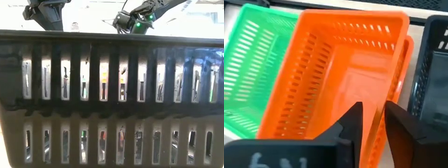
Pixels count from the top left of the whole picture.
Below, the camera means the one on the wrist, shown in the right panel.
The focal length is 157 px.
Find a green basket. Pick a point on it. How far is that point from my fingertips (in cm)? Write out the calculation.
Where the fingertips would meet: at (374, 107), depth ~ 10.9 cm
Green basket: at (244, 70), depth ~ 23.3 cm
Ahead = object depth - fingertip depth = 23.3 - 10.9 = 12.4 cm
Right of the fingertips ~ -18.2 cm
Down from the fingertips ~ -3.4 cm
Total distance = sqrt(ahead**2 + right**2 + down**2) = sqrt(12.4**2 + (-18.2)**2 + (-3.4)**2) = 22.3 cm
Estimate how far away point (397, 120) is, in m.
0.080
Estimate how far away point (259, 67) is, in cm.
25.0
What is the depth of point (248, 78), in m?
0.241
